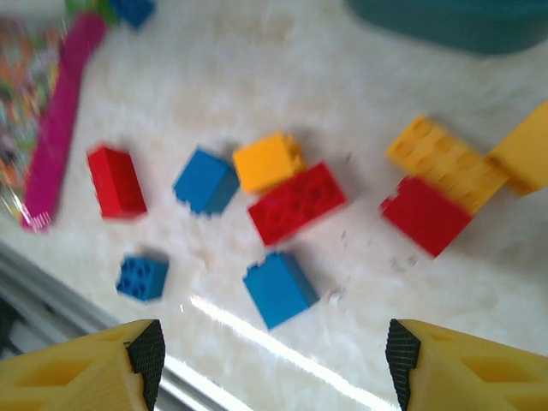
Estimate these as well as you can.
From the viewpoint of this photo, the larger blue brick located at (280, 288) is 21.5 centimeters away.
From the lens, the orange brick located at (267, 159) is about 22.7 centimeters away.
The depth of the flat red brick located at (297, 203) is 22.8 centimeters.
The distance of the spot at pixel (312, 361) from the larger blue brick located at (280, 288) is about 6.3 centimeters.
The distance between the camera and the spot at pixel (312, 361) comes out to 23.4 centimeters.
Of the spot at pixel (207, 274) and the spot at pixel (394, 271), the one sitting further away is the spot at pixel (207, 274).
